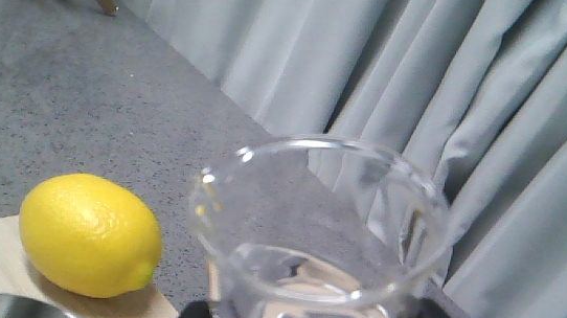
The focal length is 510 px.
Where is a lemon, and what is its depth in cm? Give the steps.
Pixel: (89, 232)
Opposite edges: (21, 205), (156, 265)
Size in the image = √((156 - 21)² + (265 - 205)²) = 148 px
Physical size ≈ 8.1 cm
Distance = focal length · physical size / size in the image = 510 · 8.1 / 148 = 27.9 cm
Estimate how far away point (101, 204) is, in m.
0.282
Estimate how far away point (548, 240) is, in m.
0.517
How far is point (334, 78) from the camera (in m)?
0.632
